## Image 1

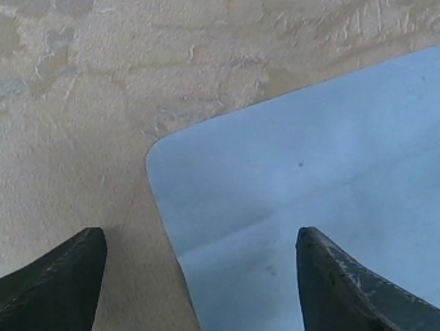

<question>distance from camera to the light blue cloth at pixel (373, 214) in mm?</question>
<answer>roughly 178 millimetres</answer>
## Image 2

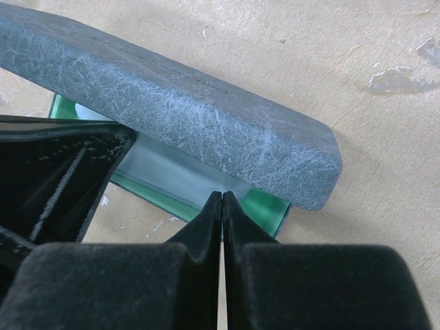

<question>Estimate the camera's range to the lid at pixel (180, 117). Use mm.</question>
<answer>roughly 82 millimetres</answer>
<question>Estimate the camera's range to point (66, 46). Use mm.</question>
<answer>roughly 88 millimetres</answer>
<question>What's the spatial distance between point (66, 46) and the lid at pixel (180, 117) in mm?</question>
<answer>roughly 46 millimetres</answer>
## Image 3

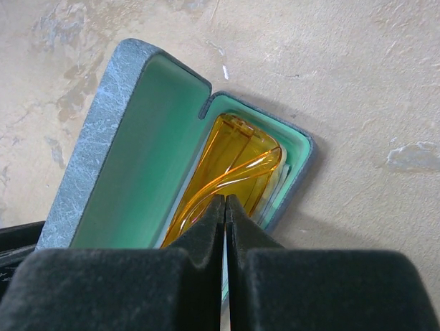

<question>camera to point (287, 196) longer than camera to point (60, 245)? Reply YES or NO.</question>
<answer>YES</answer>
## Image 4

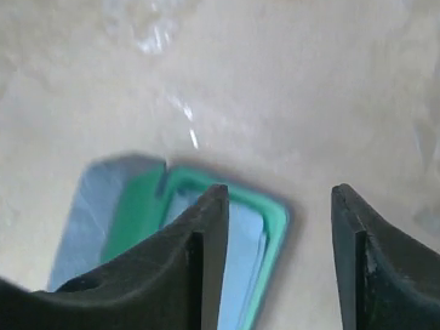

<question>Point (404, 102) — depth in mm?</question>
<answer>roughly 221 millimetres</answer>
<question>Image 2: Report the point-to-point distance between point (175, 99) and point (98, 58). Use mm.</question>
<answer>roughly 31 millimetres</answer>
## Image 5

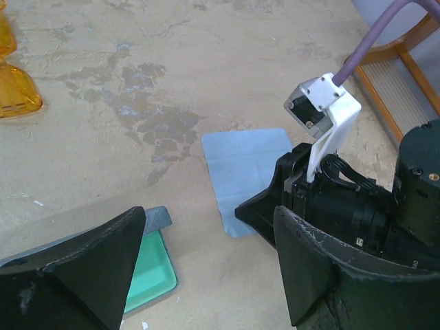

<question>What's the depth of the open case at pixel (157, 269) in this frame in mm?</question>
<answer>roughly 273 millimetres</answer>
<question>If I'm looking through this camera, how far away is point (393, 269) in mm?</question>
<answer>roughly 71 millimetres</answer>
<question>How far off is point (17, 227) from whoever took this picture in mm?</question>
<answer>roughly 247 millimetres</answer>
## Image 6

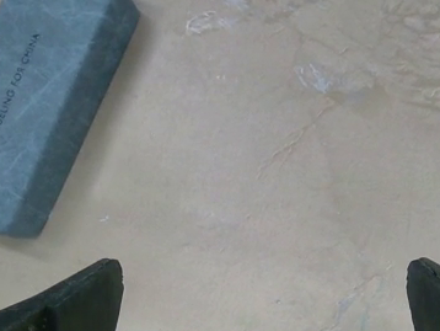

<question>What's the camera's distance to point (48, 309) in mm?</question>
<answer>roughly 103 millimetres</answer>
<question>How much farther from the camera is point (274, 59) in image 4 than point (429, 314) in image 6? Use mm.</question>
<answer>116 millimetres</answer>
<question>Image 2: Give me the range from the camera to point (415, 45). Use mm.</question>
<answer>roughly 136 millimetres</answer>
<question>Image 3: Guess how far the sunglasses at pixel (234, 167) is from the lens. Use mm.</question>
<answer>roughly 161 millimetres</answer>
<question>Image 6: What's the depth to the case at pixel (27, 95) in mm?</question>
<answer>roughly 288 millimetres</answer>
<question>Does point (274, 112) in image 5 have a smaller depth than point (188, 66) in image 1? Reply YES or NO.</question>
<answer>NO</answer>
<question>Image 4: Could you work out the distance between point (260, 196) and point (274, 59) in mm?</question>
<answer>roughly 69 millimetres</answer>
